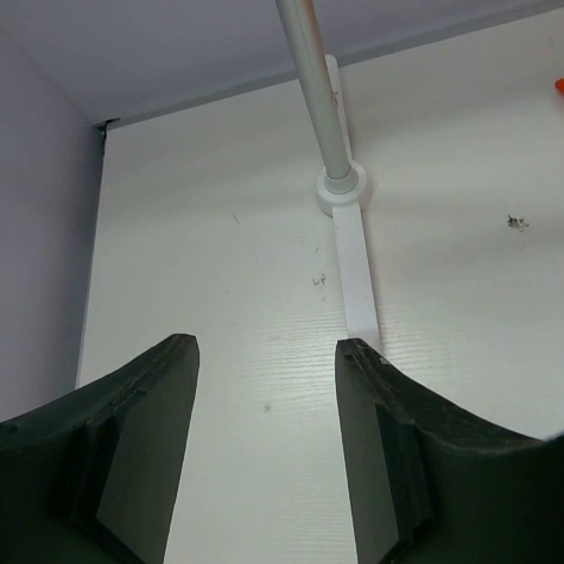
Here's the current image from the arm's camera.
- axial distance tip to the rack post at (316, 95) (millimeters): 272
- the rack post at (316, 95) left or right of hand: right
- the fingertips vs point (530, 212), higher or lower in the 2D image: lower
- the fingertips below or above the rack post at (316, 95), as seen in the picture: below
